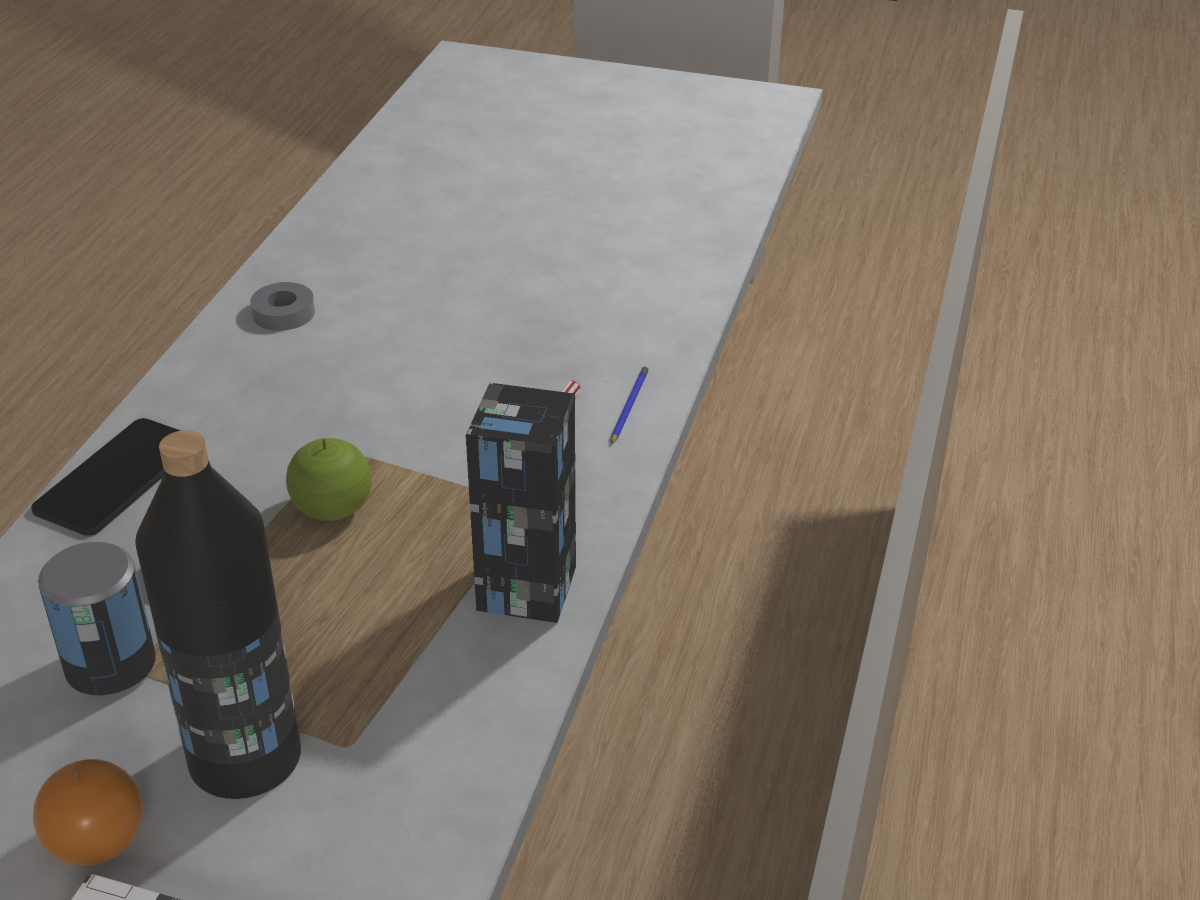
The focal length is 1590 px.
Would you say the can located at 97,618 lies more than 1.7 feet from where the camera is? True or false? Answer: True.
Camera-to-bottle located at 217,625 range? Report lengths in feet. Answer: Approximately 3.6 feet.
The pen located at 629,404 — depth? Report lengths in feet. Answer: Approximately 5.3 feet.
